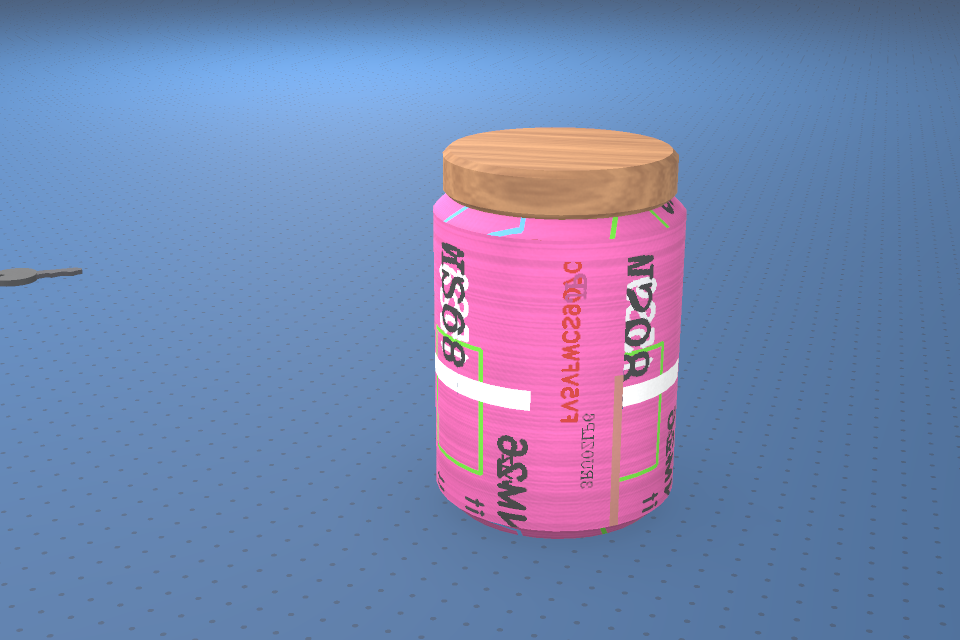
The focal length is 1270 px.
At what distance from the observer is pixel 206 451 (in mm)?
480

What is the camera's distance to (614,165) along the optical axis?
1.254 feet

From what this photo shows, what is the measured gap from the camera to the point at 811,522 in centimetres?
42.6

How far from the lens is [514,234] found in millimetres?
380

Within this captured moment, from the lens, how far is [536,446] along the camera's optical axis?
0.399 metres

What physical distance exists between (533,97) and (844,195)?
1.569 feet

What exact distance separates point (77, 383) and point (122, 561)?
16.4cm

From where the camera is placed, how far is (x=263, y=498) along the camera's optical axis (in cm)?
44.3

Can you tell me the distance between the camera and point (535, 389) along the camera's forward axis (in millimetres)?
393

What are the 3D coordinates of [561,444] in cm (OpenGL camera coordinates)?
(2.6, -3.9, -39.8)

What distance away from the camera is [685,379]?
1.804 ft

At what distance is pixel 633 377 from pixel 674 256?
4.0 centimetres

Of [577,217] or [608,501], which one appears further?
[608,501]

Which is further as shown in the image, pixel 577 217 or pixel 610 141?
pixel 610 141

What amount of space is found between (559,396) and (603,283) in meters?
0.038

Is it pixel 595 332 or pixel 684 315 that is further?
pixel 684 315

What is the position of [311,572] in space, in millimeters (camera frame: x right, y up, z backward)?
(-52, -78, -395)
